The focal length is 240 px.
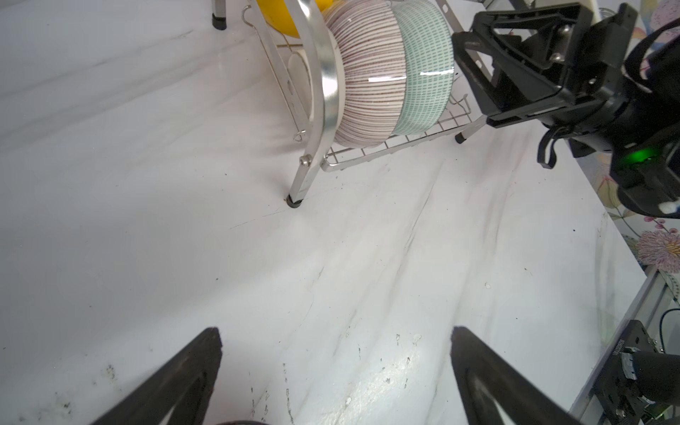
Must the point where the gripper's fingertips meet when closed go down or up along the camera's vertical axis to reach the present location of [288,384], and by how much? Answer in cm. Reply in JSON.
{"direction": "down", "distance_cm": 9.4}

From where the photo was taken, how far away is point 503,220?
1.258 ft

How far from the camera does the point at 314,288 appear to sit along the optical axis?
240 mm

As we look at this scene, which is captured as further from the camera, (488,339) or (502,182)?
(502,182)

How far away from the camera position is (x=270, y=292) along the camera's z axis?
0.734 ft

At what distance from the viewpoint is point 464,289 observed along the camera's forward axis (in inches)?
12.23

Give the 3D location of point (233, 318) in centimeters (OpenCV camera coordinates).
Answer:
(-8.9, 9.0, 20.6)

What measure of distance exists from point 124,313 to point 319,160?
0.606 feet

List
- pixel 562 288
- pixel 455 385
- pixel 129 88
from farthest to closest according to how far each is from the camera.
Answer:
pixel 562 288 → pixel 455 385 → pixel 129 88

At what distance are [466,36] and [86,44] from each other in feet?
1.156

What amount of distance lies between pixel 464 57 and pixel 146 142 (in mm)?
303

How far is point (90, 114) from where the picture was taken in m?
0.213

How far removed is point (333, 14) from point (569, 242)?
535 mm

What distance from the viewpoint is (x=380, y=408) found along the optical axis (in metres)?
0.228

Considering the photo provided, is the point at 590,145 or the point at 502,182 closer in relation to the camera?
the point at 590,145

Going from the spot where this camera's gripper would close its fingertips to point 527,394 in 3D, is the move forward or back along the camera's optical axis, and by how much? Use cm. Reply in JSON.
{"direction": "back", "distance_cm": 3.2}

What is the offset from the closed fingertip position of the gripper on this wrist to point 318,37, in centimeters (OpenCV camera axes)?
(-0.9, -13.9, 3.8)

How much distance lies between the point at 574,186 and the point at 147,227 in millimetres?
737

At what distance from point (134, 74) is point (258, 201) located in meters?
0.171

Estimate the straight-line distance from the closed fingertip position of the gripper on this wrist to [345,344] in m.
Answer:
0.160

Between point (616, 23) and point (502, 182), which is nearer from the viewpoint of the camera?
point (616, 23)

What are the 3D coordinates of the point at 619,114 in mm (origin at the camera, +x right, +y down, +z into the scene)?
(251, -76, 211)

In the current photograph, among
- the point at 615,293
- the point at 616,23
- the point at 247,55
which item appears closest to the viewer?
the point at 616,23

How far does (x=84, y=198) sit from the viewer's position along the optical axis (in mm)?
193

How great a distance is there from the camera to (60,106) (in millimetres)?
206

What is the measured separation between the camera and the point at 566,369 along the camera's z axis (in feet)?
1.098

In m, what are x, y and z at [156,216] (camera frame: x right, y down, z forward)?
(-0.157, 0.008, 0.208)
